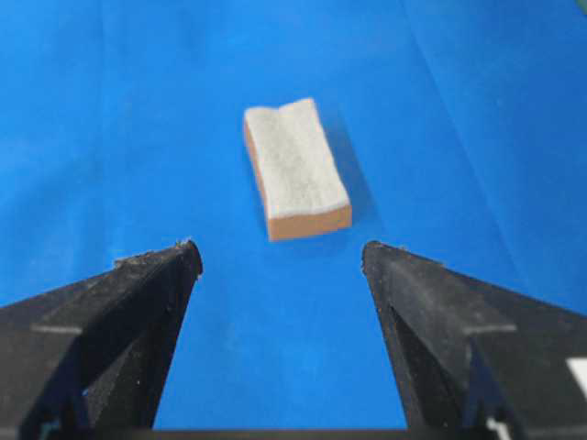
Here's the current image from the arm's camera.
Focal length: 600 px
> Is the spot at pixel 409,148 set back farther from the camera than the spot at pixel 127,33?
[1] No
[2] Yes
1
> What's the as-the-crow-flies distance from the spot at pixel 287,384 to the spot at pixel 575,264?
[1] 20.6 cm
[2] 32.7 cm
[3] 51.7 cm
1
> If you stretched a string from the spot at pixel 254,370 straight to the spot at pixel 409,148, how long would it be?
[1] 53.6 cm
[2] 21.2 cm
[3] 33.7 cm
2
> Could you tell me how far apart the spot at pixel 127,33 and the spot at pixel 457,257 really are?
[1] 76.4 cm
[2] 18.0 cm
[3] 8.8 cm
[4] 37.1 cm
4
